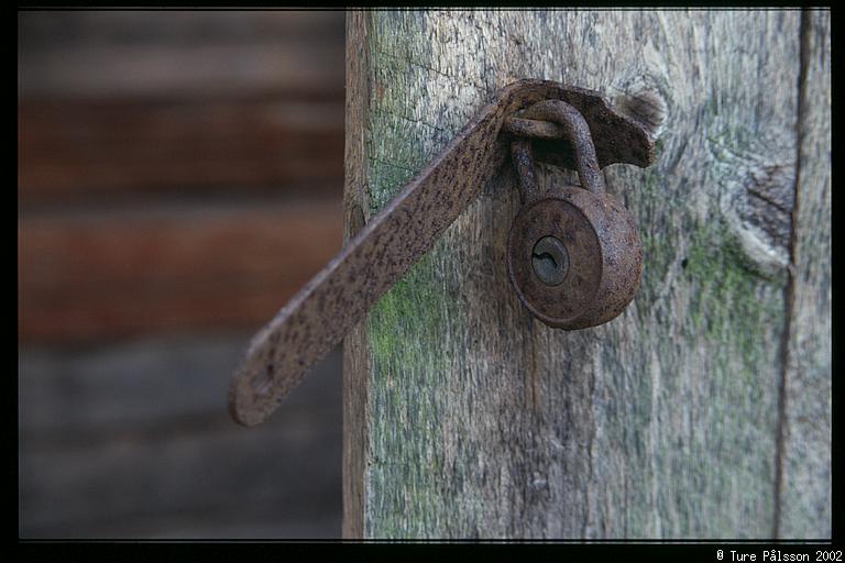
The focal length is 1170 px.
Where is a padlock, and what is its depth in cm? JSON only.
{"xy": [571, 236], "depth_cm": 37.0}
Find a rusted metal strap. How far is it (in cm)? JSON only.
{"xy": [410, 239], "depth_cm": 36.9}
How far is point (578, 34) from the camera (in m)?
0.401
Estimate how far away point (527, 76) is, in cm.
39.6
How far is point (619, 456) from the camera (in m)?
0.446
